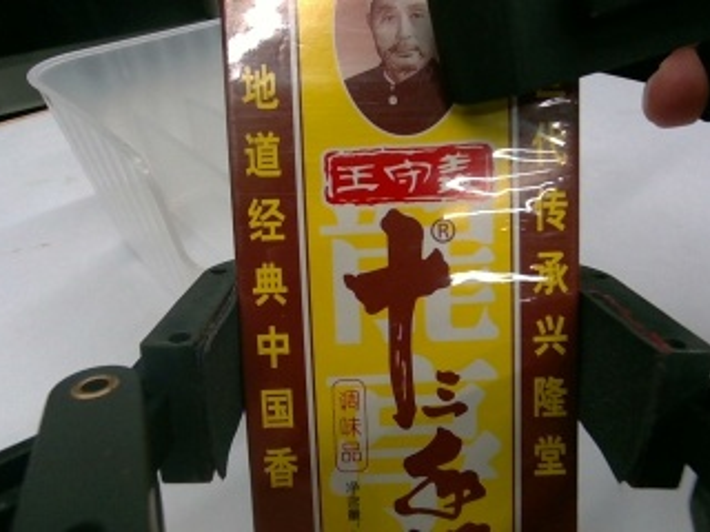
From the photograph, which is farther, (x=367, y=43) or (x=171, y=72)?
(x=171, y=72)

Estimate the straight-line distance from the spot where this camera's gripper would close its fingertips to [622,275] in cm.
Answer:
18.2

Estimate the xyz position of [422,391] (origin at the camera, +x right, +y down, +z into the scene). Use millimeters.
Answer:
(11, 20, 76)

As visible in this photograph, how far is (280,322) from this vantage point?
7.5 cm

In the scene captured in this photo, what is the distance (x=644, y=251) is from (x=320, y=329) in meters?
0.245

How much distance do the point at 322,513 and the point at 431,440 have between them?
0.84 inches

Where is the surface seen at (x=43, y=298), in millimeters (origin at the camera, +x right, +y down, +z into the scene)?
(-154, 16, 236)

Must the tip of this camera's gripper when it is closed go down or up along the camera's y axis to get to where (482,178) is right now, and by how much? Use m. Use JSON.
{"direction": "up", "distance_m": 0.021}

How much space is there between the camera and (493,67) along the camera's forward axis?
7.2cm

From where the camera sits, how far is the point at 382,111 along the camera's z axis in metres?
0.072

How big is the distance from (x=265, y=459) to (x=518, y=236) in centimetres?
5.3

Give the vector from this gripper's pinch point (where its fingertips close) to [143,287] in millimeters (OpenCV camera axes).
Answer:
(-116, 3, 127)

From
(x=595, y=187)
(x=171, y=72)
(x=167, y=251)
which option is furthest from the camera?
(x=595, y=187)

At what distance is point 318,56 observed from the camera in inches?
2.81

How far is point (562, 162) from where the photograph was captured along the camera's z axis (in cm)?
7.3

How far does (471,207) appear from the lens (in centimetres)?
7.3

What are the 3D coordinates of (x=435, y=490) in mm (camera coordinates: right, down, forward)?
(13, 37, 78)

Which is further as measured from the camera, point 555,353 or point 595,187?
point 595,187

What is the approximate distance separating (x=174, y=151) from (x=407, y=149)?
0.612ft

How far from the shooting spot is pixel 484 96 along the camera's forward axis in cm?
7.5

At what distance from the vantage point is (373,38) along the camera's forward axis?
0.071m

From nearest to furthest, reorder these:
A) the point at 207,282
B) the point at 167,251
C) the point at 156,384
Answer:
the point at 156,384, the point at 207,282, the point at 167,251

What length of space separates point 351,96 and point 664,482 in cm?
7.1

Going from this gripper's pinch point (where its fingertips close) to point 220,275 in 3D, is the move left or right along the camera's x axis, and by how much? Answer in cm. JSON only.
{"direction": "left", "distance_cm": 3.4}

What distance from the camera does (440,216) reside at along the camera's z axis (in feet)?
0.241

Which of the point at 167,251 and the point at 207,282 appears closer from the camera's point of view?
the point at 207,282

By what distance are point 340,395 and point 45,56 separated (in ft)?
6.054
